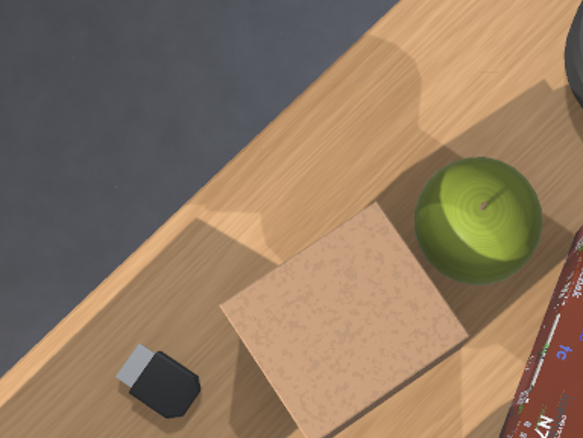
Prompt: Give me the direct distance from point (397, 283) to the plug at pixel (160, 382).
Response: 152mm.

Prompt: Tell me how far into the scene the plug at pixel (160, 382) sits, measured from the camera.
Response: 590mm.

Prompt: Now determine: point (431, 31) or point (366, 230), which is farther from the camera?
Response: Point (431, 31).

Prompt: Checking: how far is point (556, 364) from point (340, 417)?
Response: 109mm.

Prompt: How far is point (397, 283) from where the picture was taken?
Response: 523mm.

